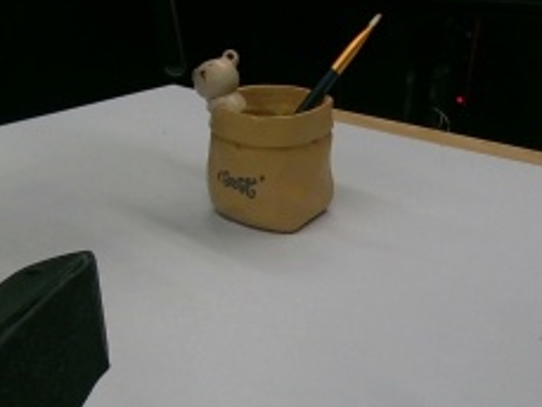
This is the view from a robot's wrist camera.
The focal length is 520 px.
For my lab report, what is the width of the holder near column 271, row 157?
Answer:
Approximately 7.7 centimetres
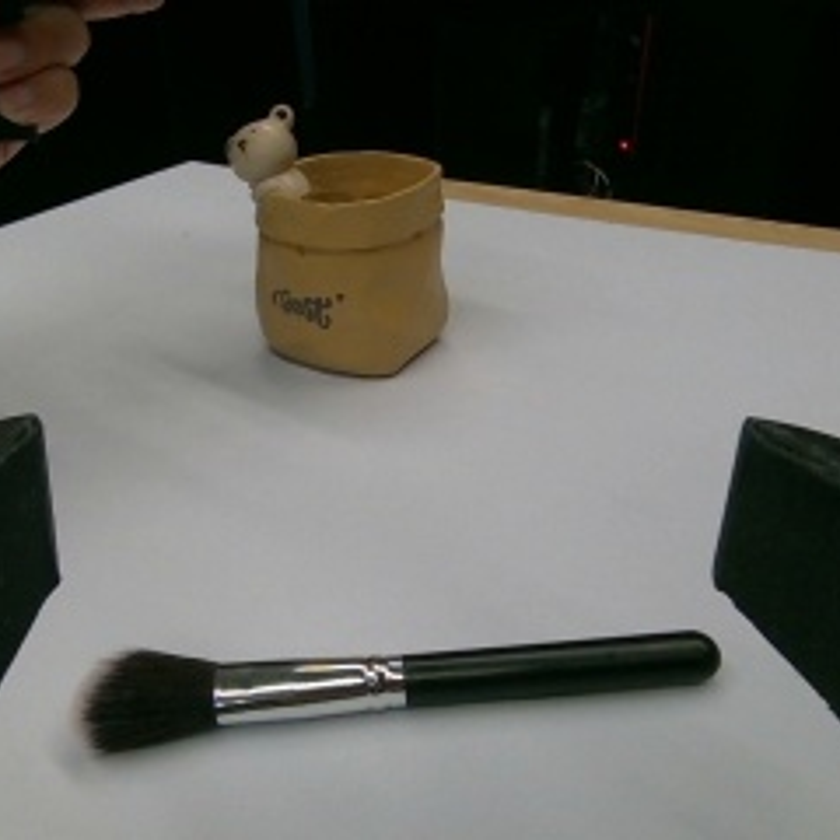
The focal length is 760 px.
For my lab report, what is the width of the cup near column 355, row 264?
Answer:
Approximately 7.6 centimetres
